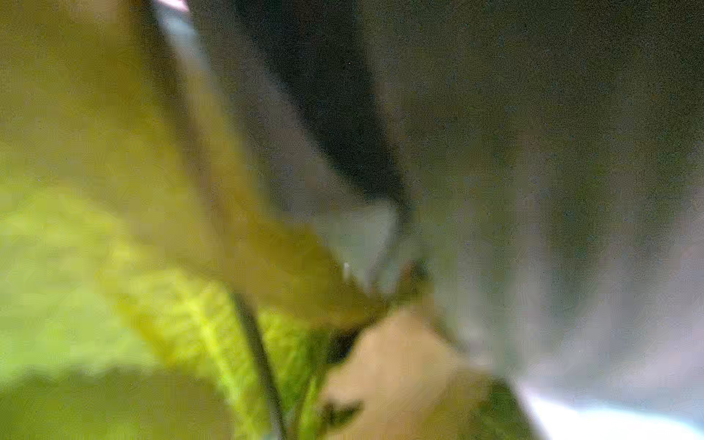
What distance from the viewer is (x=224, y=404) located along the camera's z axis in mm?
84

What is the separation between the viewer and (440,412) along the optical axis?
0.067 meters

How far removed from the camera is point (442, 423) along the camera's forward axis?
0.218 feet

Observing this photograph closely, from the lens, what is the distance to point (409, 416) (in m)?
0.074

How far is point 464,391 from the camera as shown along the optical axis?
8.4 centimetres

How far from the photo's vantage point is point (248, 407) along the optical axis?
0.064m

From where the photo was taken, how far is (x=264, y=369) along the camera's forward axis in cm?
7.8
